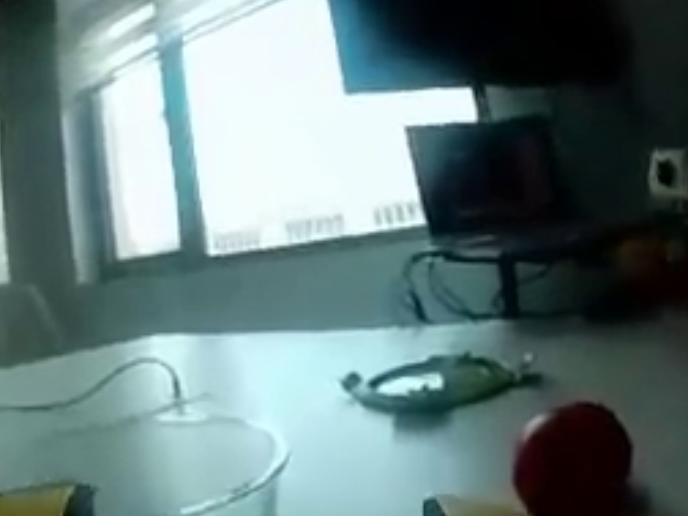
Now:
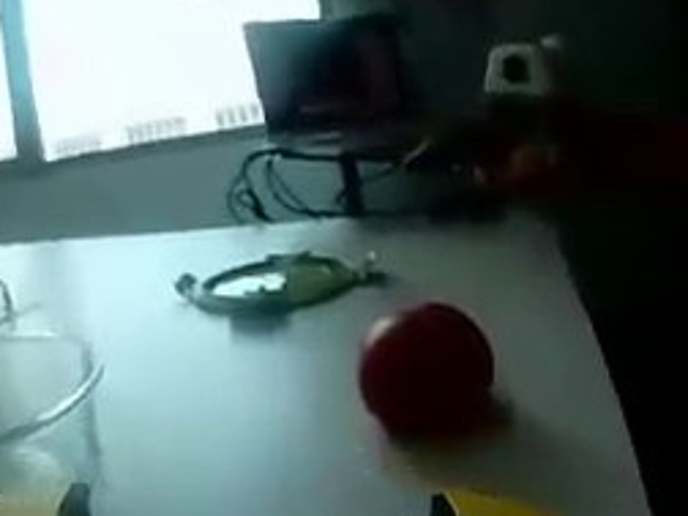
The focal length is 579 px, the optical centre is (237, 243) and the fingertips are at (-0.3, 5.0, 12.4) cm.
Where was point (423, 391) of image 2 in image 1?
[567, 483]
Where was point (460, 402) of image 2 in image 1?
[600, 494]
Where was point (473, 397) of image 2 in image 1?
[613, 488]
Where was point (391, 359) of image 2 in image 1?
[541, 453]
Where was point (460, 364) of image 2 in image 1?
[602, 457]
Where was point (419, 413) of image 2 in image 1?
[562, 504]
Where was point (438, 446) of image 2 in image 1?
out of view
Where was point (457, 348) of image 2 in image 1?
[601, 442]
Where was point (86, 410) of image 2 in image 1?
[267, 496]
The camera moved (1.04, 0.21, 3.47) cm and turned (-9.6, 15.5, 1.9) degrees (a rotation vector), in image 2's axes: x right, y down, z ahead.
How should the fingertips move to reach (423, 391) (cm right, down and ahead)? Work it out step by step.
Match in image 1: (567, 483)
Lens distortion: too large to triangulate
Depth ~ 25.0 cm
Right of the camera ~ 8.6 cm
Down from the camera ~ 6.8 cm
Offset = (right, down, depth) - fingertips = (8.6, 6.8, 25.0) - (-0.3, 5.0, 12.4) = (8.9, 1.8, 12.6) cm
If I closed now, would that point be between the fingertips? no
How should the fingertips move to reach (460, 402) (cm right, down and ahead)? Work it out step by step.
Match in image 1: (600, 494)
Lens distortion: too large to triangulate
Depth ~ 24.9 cm
Right of the camera ~ 10.4 cm
Down from the camera ~ 7.4 cm
Offset = (right, down, depth) - fingertips = (10.4, 7.4, 24.9) - (-0.3, 5.0, 12.4) = (10.7, 2.4, 12.5) cm
If I closed now, would that point be between the fingertips? no
